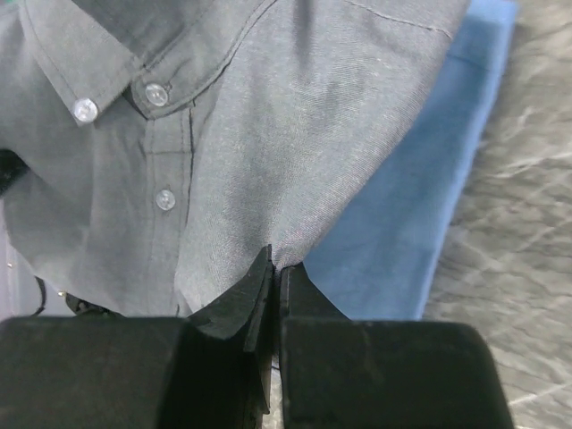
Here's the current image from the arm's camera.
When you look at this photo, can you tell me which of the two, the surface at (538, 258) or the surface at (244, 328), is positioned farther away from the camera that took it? surface at (538, 258)
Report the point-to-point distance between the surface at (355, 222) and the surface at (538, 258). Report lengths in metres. 0.099
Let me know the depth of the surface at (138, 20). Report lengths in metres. 0.171
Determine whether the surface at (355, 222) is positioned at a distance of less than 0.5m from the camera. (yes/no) Yes.
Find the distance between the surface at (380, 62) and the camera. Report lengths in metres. 0.138
